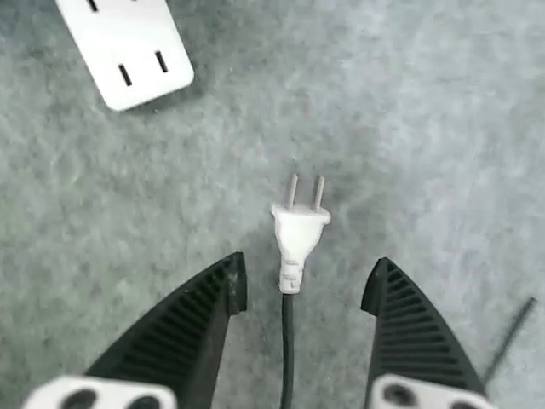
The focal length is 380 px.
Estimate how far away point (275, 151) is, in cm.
16.2
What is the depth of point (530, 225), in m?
0.229
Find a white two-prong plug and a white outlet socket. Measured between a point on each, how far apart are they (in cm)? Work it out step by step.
White two-prong plug: at (299, 229), depth ≈ 13.8 cm
White outlet socket: at (128, 50), depth ≈ 11.8 cm
Offset across the image ≈ 7.7 cm
Depth offset = 13.8 - 11.8 = 2.0 cm
Straight-line distance = √(offset across the image² + depth offset²) = √(7.7² + 2.0²) = 8.0 cm
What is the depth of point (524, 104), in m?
0.206
